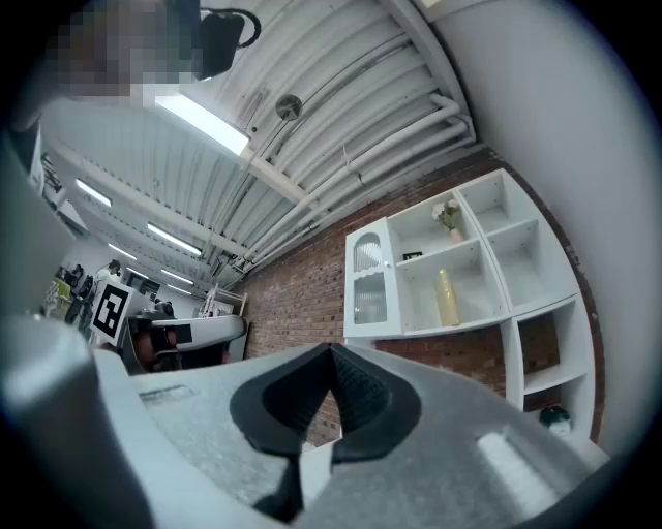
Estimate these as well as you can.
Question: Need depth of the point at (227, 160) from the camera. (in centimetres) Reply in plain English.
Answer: The depth of the point at (227, 160) is 156 centimetres.

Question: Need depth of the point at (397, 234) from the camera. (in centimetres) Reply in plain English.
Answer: The depth of the point at (397, 234) is 101 centimetres.

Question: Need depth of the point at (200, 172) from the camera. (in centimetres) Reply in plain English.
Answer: The depth of the point at (200, 172) is 165 centimetres.

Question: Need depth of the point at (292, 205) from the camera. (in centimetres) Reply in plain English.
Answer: The depth of the point at (292, 205) is 221 centimetres.

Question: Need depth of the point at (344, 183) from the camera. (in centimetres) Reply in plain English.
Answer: The depth of the point at (344, 183) is 155 centimetres.

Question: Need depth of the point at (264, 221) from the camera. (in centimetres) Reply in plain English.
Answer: The depth of the point at (264, 221) is 255 centimetres.

